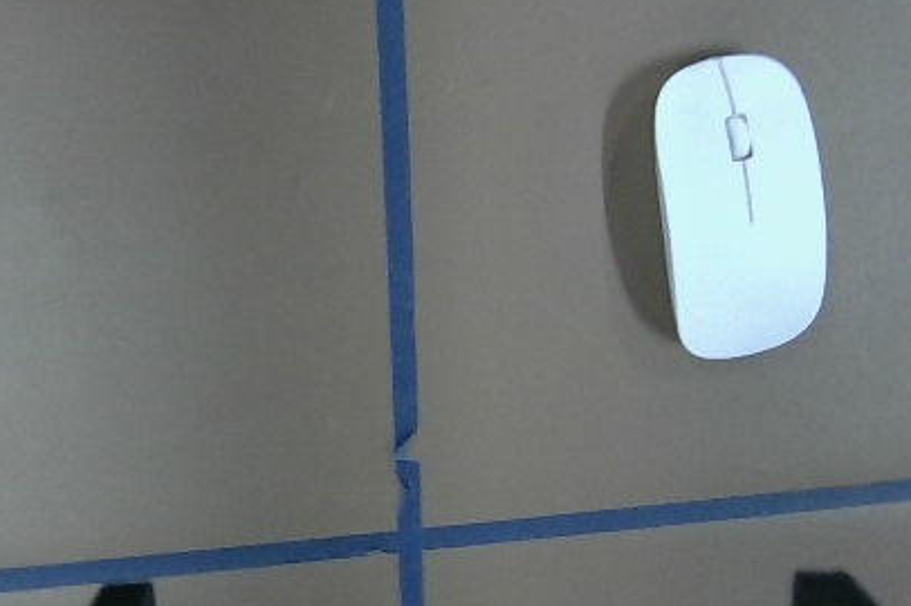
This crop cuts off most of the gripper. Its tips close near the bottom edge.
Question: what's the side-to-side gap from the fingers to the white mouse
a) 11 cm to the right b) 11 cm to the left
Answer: a

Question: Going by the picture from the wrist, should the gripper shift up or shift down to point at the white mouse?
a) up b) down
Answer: a

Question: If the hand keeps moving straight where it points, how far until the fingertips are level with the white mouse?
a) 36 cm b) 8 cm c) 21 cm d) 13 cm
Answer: c

